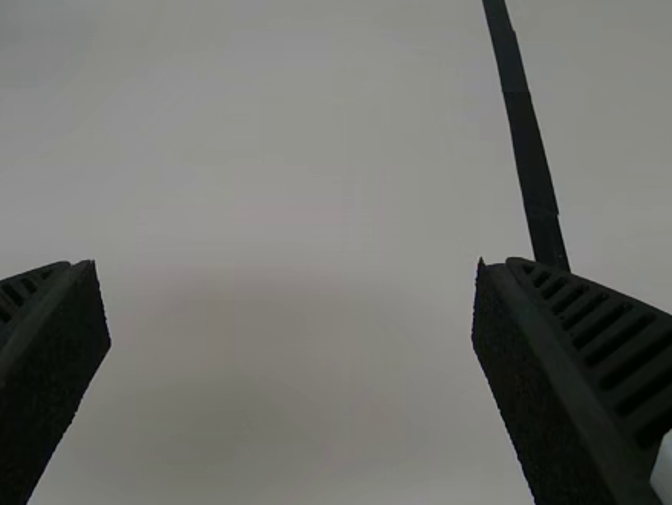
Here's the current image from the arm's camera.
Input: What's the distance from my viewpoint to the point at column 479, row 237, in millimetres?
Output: ~335 mm.
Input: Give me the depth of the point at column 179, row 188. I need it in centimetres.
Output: ~34.4 cm.
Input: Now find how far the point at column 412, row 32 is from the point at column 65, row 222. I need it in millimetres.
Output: ~276 mm.
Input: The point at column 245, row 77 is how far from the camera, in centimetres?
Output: ~40.4 cm.
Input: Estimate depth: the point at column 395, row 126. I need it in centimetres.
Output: ~38.2 cm.
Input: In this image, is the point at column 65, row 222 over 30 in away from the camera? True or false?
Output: False.
